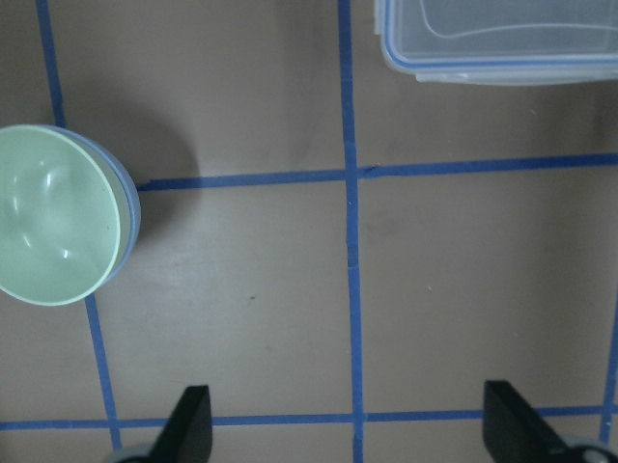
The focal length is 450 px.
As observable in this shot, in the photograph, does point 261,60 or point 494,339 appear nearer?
point 261,60

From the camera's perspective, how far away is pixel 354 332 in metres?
0.414

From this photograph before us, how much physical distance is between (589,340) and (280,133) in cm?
33.4

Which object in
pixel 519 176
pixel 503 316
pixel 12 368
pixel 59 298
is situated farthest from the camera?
pixel 12 368

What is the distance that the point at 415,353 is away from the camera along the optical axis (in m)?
0.417

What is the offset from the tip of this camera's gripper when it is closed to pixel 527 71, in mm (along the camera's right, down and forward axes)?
(127, -160, 128)

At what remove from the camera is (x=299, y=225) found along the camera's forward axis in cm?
39.2

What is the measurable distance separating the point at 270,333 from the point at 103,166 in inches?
8.01

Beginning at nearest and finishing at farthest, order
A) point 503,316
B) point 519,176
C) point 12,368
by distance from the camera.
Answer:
point 519,176 → point 503,316 → point 12,368

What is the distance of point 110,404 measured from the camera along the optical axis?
0.441 metres

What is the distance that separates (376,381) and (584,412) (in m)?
0.201

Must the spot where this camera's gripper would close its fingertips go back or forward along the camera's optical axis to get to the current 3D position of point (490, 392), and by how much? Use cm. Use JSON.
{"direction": "back", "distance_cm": 2.0}

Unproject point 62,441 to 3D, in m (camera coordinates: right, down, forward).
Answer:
(-0.253, 0.214, 0.454)

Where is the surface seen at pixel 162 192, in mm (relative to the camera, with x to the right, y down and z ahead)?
(-129, -34, 391)

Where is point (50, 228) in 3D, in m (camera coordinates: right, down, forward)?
(-0.226, -0.003, 0.388)

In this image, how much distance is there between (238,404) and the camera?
43.7 cm

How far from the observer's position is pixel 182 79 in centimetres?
36.8

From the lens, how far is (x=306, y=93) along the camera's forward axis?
36.6 cm

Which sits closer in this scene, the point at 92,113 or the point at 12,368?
the point at 92,113

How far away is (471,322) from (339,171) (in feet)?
0.599

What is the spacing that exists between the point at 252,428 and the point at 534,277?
0.988 ft

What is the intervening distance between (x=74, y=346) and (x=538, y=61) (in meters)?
0.453

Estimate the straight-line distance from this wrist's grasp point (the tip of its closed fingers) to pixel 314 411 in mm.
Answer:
299

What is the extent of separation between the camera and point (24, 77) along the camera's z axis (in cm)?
37.2

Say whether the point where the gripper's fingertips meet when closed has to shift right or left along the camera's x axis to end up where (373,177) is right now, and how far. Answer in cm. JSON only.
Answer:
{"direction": "right", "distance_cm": 4.1}

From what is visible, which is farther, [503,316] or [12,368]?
[12,368]

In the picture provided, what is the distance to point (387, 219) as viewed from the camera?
0.388 m
